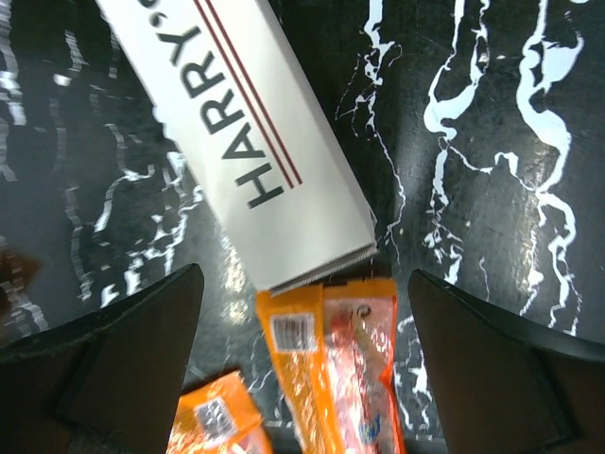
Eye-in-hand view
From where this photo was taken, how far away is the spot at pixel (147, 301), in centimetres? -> ~10.6cm
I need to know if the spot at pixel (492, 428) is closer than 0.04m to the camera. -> no
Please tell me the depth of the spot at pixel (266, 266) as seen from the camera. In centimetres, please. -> ~16.1cm
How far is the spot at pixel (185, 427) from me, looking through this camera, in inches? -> ~8.3in
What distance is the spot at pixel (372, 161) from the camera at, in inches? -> ~6.9in
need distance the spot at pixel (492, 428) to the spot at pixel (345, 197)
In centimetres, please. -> ~9.2cm
